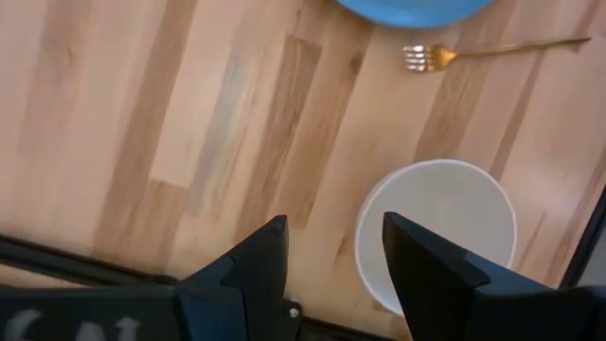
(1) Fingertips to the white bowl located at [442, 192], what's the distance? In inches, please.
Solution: 10.7
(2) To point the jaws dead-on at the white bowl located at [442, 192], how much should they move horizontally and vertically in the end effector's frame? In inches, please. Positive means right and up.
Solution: 5.6, -3.2
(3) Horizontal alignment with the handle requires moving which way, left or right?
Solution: right
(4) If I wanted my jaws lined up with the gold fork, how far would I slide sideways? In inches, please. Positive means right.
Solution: 4.7
